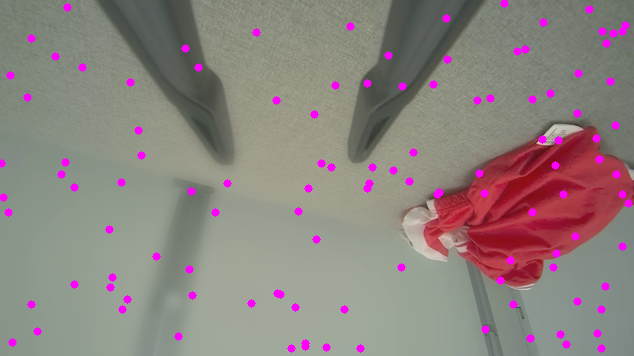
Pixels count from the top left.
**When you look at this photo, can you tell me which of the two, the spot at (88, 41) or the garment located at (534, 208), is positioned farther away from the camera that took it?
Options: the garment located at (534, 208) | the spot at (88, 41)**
the garment located at (534, 208)

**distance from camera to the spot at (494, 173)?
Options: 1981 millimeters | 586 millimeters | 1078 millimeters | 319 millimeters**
319 millimeters

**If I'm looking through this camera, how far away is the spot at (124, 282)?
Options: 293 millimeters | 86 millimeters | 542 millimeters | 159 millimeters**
542 millimeters

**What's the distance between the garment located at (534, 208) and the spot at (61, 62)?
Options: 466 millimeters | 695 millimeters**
466 millimeters

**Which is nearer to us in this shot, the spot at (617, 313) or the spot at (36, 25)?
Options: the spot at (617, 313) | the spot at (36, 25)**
the spot at (36, 25)

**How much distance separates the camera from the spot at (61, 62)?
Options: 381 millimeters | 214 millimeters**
214 millimeters

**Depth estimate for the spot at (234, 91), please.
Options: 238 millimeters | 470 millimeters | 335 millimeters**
238 millimeters

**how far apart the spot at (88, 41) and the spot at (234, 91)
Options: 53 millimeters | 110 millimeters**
110 millimeters

